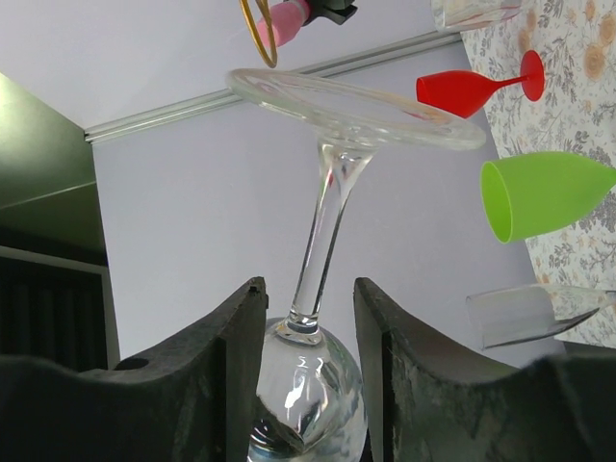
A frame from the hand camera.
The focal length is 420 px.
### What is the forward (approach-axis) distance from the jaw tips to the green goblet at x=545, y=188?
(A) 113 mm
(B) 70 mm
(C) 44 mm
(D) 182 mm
(D) 182 mm

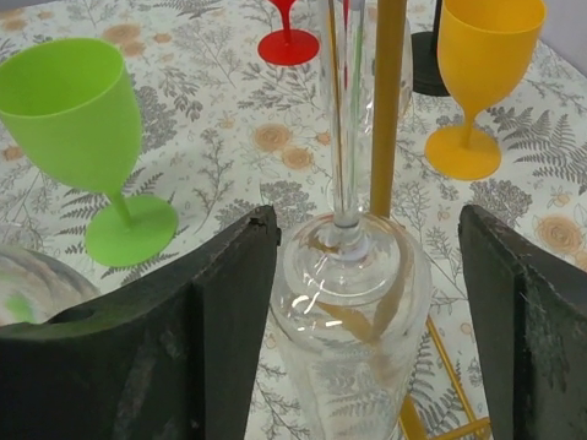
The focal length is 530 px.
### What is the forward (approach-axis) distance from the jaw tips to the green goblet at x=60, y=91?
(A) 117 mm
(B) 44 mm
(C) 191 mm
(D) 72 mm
(C) 191 mm

